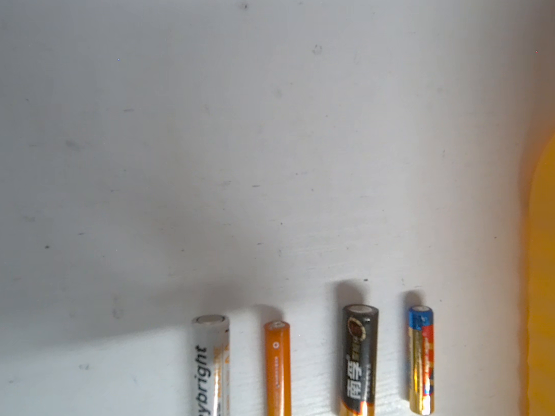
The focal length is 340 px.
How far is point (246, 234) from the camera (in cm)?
13.0
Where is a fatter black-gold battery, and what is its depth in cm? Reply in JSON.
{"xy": [361, 316], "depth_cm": 12.9}
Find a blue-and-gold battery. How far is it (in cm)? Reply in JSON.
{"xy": [419, 314], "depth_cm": 13.9}
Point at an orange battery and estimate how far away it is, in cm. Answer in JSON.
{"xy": [276, 330], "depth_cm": 12.8}
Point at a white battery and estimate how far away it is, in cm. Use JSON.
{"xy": [209, 328], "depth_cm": 11.9}
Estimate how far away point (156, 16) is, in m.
0.115
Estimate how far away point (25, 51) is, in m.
0.110
